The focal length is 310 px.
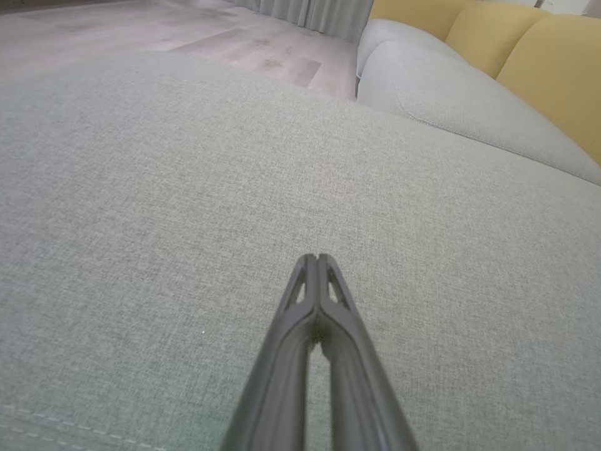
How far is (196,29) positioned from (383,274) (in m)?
2.443

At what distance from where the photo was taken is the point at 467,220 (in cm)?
24.3

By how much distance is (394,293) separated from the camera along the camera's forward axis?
17.8 centimetres

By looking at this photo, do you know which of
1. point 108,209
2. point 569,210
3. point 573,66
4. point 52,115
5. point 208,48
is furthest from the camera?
point 208,48

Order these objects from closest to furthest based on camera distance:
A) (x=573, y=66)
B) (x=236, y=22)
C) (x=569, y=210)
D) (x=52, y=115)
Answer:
(x=52, y=115) < (x=569, y=210) < (x=573, y=66) < (x=236, y=22)

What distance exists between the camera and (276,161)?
0.811 feet

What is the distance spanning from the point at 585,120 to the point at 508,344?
1023 millimetres

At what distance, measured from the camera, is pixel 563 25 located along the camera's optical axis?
42.06 inches

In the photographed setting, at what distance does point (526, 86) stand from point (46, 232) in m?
1.535

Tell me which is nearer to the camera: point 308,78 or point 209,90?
point 209,90

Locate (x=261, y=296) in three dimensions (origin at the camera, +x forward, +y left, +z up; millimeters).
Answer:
(162, 20, -38)

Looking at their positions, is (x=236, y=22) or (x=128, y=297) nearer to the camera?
(x=128, y=297)

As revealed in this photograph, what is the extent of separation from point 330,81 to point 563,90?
1252 mm

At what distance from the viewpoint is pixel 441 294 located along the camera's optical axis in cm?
18.5

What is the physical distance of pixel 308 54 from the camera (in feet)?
7.696

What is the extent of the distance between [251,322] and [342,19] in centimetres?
380.0

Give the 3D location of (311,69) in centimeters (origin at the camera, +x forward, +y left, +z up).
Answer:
(199.7, -7.2, 100.1)

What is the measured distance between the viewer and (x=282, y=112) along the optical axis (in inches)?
12.77

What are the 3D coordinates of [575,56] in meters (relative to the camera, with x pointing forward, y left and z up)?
(0.943, -0.904, 0.561)

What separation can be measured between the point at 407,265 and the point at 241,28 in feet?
9.237

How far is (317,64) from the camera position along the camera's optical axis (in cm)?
217.2

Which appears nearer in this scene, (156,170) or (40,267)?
(40,267)

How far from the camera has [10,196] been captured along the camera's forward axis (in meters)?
0.176
